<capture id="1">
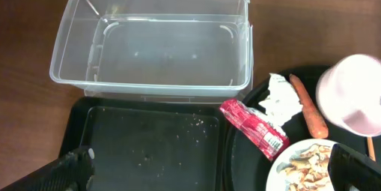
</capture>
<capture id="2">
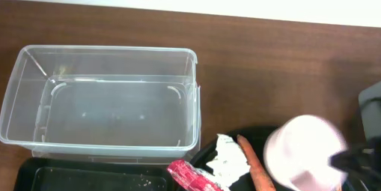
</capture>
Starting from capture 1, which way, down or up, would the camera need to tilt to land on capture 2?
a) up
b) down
a

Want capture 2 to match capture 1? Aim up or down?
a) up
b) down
b

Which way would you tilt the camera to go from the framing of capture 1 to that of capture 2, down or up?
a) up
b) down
a

